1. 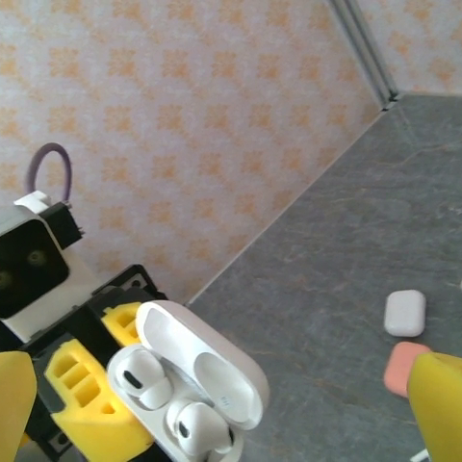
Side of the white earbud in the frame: left.
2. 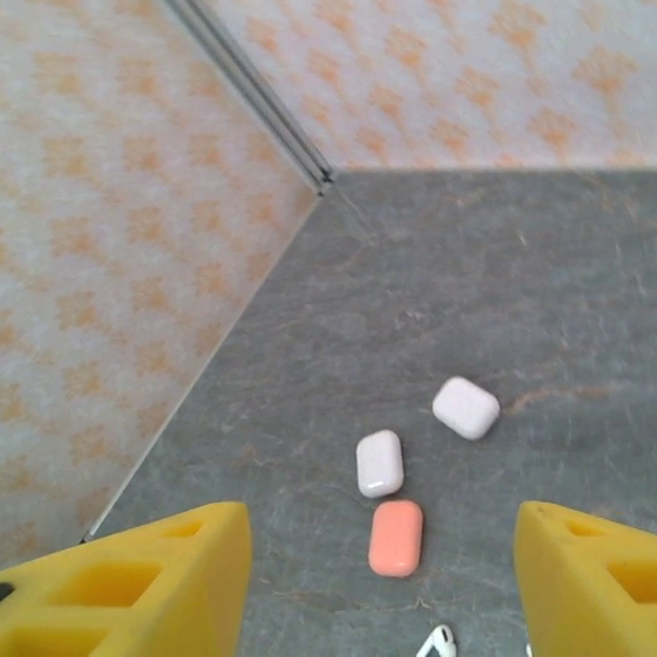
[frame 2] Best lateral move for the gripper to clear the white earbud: left.
